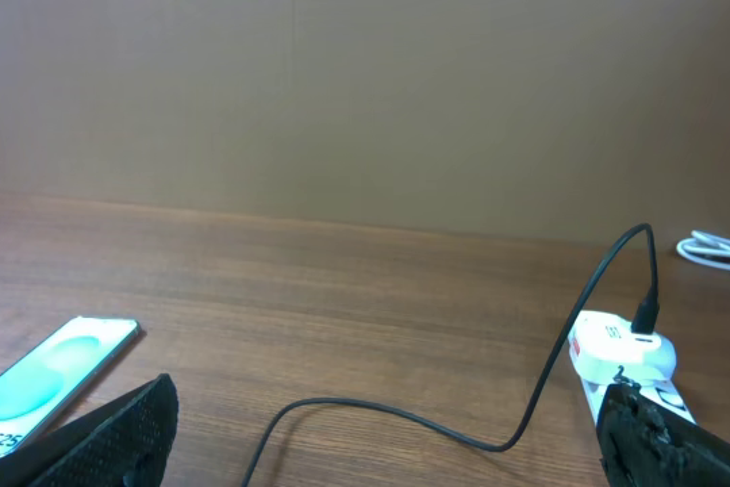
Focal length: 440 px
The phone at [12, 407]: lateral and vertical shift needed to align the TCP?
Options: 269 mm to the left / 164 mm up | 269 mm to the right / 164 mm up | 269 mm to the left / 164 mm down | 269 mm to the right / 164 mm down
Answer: 269 mm to the left / 164 mm down
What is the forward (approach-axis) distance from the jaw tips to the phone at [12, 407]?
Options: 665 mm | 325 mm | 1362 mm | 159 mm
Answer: 159 mm
